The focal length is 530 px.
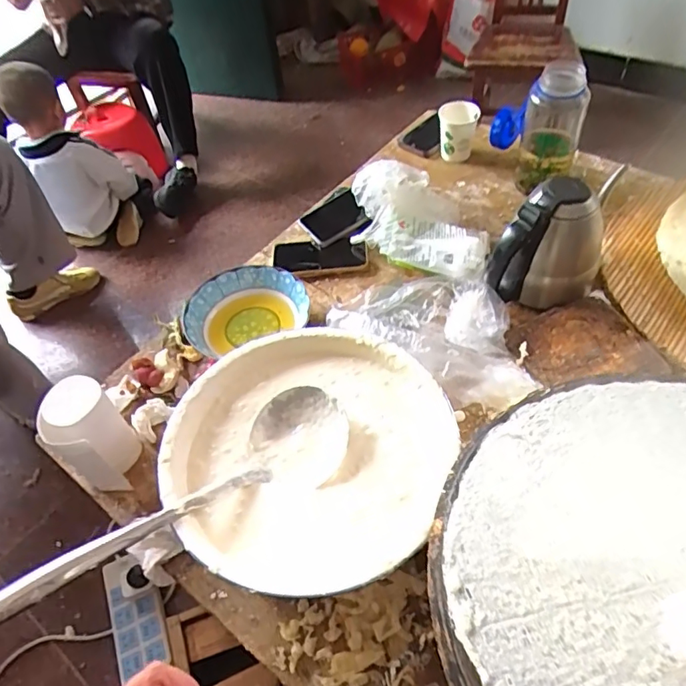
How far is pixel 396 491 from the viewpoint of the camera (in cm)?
52.0

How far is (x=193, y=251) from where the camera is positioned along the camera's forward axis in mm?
1555

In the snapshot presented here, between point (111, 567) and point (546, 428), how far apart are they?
0.867 meters

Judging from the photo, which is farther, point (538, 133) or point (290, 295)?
point (538, 133)

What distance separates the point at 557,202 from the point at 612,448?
341 mm

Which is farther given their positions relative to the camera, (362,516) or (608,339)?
(608,339)

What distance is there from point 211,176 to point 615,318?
148.4 centimetres

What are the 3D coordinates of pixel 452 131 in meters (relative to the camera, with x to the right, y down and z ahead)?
(0.197, -0.383, 0.965)

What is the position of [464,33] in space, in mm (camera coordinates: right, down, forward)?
(503, -1281, 2210)

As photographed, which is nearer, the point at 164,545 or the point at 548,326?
the point at 164,545

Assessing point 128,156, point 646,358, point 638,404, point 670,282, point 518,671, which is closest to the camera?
point 518,671

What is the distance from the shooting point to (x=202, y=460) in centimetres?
56.1

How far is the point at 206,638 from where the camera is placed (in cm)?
87.1

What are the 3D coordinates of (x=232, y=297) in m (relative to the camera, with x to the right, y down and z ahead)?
(-0.158, -0.065, 0.763)

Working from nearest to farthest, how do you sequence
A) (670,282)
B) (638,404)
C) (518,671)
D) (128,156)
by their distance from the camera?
1. (518,671)
2. (638,404)
3. (670,282)
4. (128,156)

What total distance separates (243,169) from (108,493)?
55.60 inches

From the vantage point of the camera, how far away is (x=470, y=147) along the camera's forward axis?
0.997 metres

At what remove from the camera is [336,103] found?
2225mm

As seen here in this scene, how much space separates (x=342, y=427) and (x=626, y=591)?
11.12 inches

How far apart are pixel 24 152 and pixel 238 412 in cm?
120.6

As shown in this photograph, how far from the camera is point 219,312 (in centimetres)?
75.0

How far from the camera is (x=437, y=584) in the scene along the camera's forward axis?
0.404m

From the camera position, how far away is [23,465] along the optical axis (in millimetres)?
1176
